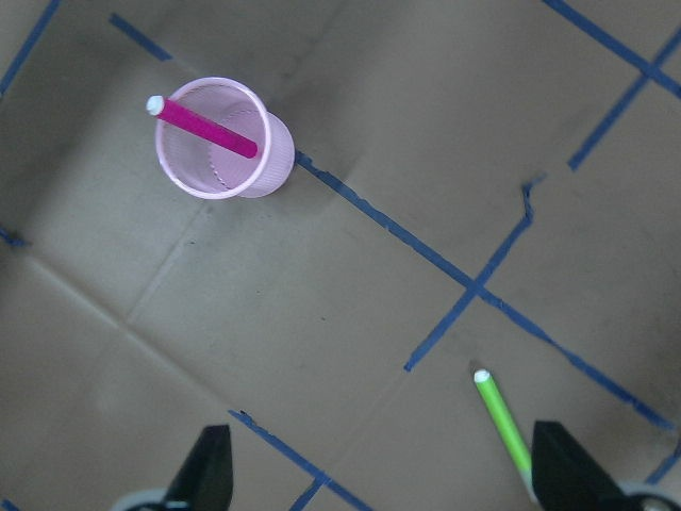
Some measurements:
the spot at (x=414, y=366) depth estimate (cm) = 46.2
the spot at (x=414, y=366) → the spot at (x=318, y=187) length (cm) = 19.0
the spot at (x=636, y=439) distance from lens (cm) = 44.5
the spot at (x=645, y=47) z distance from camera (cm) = 41.9
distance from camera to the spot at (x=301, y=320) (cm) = 47.1
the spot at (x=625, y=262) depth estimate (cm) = 43.4
